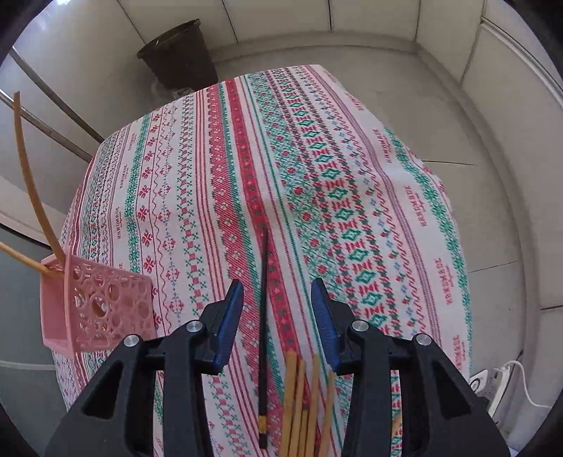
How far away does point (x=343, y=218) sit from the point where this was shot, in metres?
Maybe 0.167 metres.
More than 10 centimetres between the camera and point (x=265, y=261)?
yep
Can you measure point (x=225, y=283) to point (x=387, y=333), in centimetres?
Approximately 13.3 centimetres.
